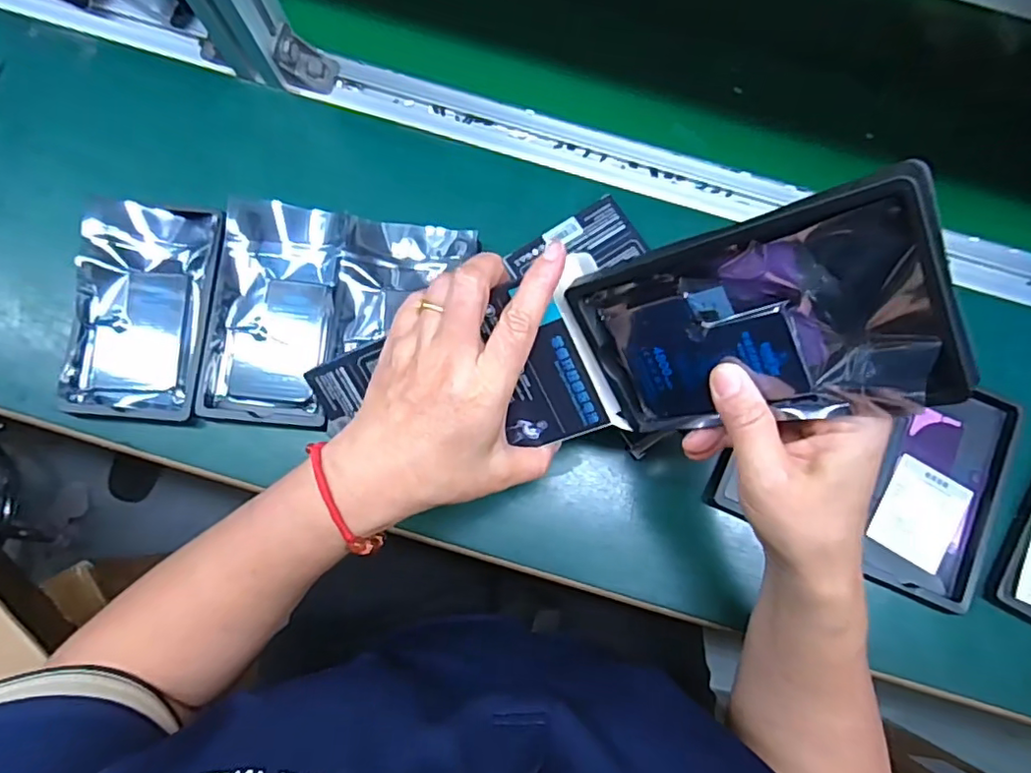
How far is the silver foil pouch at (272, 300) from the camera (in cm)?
43.1
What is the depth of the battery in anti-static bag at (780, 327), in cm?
27.2
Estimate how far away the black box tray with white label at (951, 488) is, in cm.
42.7
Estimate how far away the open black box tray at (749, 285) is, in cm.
26.8
